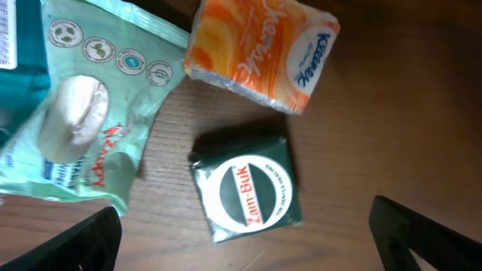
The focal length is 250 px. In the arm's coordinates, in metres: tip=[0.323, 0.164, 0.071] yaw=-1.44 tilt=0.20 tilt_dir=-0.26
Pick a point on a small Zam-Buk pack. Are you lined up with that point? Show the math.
Small Zam-Buk pack: at (245, 184)
Where the gripper would land: (232, 169)
Error right in the image ≈ 0.009 m
Error up in the image ≈ -0.010 m
Image right, in the arm's axes = (cos(yaw), sin(yaw)) = (cos(-1.44), sin(-1.44)) = (0.130, -0.991)
Image up, in the arm's axes = (-sin(yaw), cos(yaw)) = (0.991, 0.130)
Move = error right * image right + error up * image up = 0.009 * (0.130, -0.991) + (-0.010) * (0.991, 0.130) = (-0.009, -0.010) m
Goal = tip + move = (0.323, 0.164) + (-0.009, -0.010) = (0.314, 0.154) m
Distance to move = sqrt((-0.009)^2 + (-0.010)^2) = 0.013 m
Lined up (within 0.02 m)? 0.013 < 0.02, so yes
